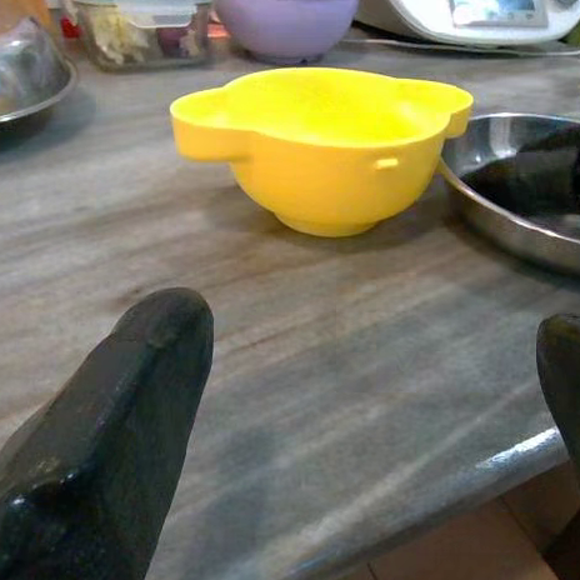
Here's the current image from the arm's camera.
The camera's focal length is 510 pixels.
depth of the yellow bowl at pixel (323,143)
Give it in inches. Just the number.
7.6
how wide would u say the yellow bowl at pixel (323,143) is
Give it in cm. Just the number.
11.4
